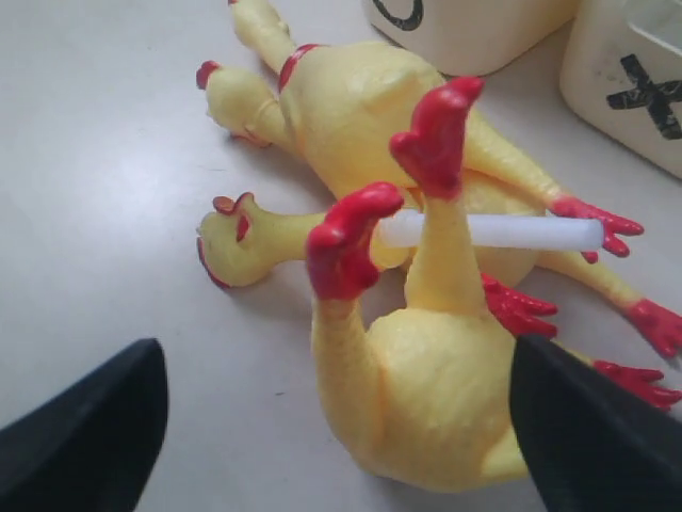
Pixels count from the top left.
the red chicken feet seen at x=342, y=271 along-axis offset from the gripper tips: 0.014 m
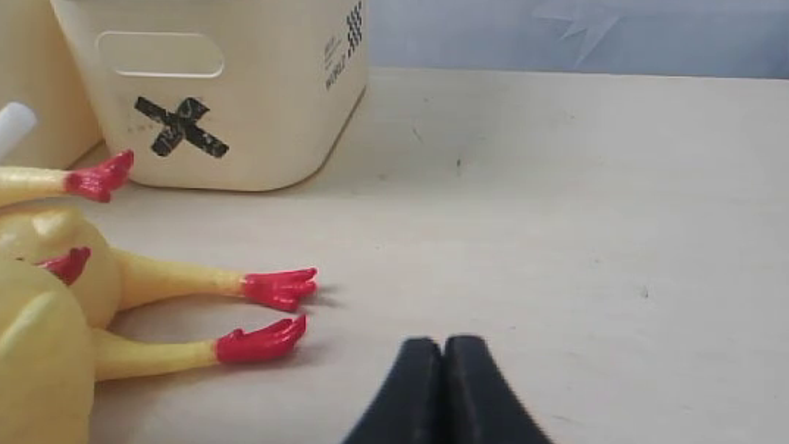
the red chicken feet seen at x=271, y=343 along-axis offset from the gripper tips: 0.217 m
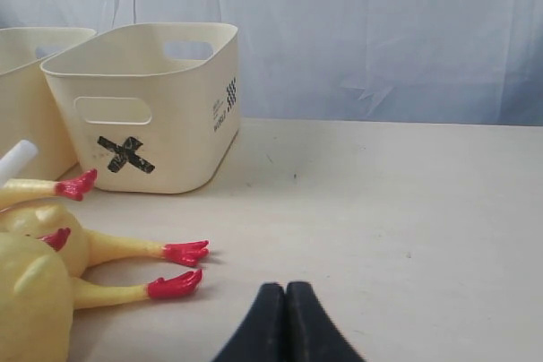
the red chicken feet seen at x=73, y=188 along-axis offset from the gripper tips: 0.211 m
